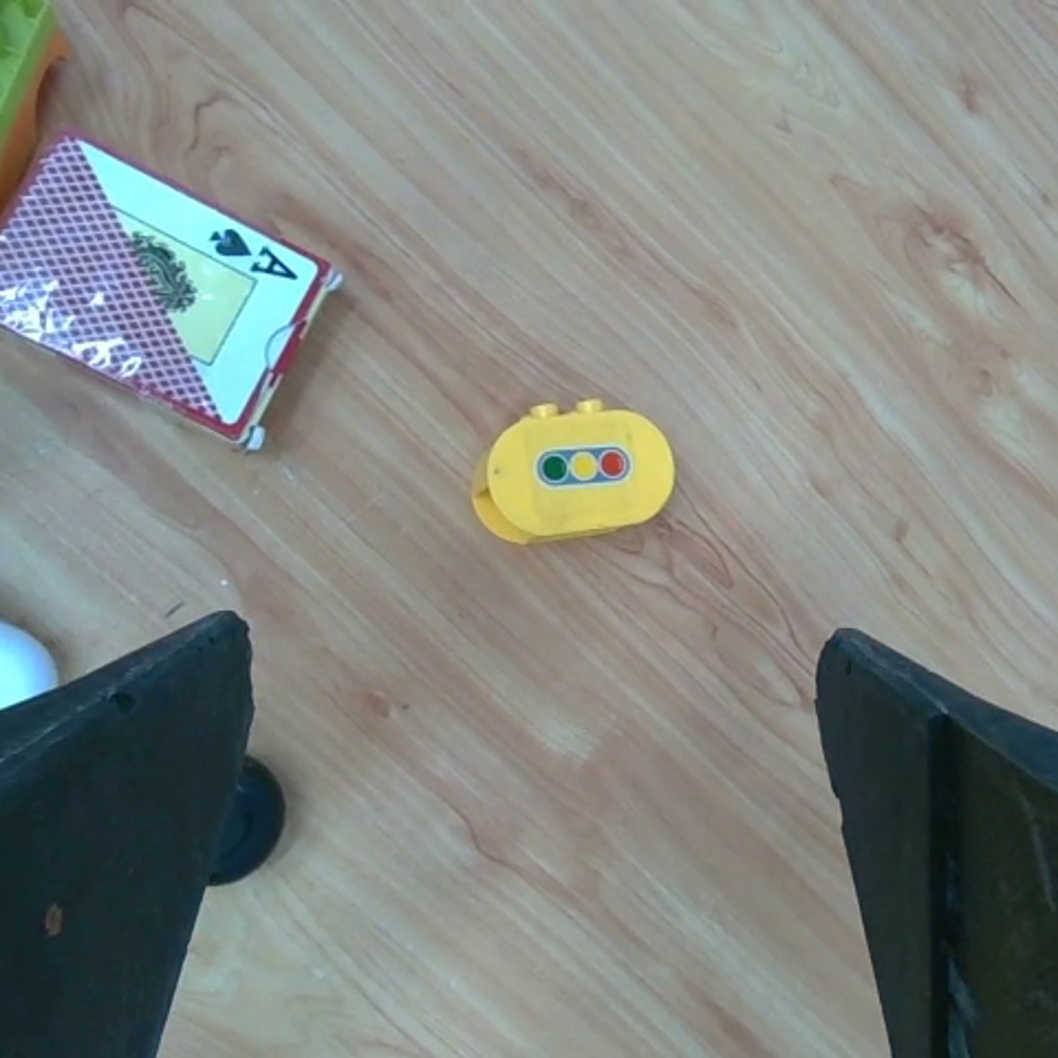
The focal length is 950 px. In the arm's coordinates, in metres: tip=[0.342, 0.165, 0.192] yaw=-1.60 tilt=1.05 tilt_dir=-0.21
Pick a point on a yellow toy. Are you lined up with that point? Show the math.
Yellow toy: pixel (576, 474)
Spot straight below the gripper: (401, 650)
Offset right in the image ≈ 0.050 m
Offset up in the image ≈ 0.055 m
Image right, in the arm's axes = (cos(yaw), sin(yaw)) = (cos(-1.60), sin(-1.60)) = (-0.029, -1.000)
Image up, in the arm's axes = (-sin(yaw), cos(yaw)) = (1.000, -0.029)
Move = offset right · image right + offset up · image up = 0.050 · (-0.029, -1.000) + 0.055 · (1.000, -0.029) = (0.054, -0.052) m
New position = tip + move = (0.342, 0.165) + (0.054, -0.052) = (0.396, 0.113) m
Length of the move = √(0.054² + (-0.052)²) = 0.075 m
Lined up (within 0.02 m)? 0.075 ≥ 0.02, so no
